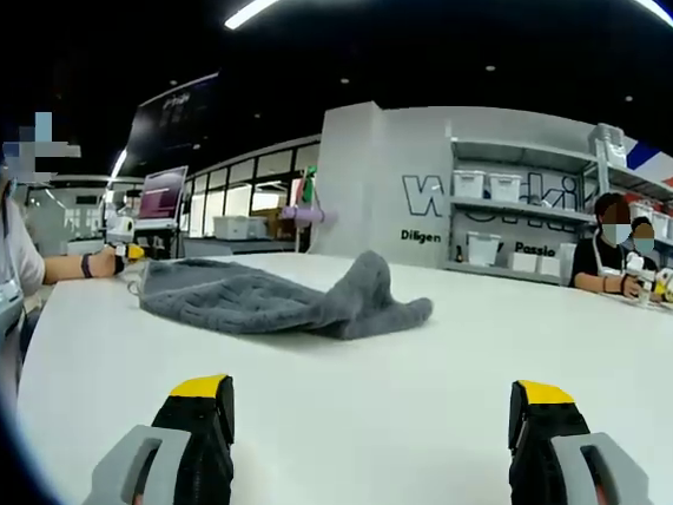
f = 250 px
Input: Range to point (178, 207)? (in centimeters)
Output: 88.6 cm
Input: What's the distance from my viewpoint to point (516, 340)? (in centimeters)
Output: 24.4 cm
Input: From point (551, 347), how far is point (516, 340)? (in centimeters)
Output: 5.1 cm
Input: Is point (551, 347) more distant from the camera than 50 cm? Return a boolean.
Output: false
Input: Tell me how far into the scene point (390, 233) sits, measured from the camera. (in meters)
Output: 2.845 m
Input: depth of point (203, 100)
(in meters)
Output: 2.772 m
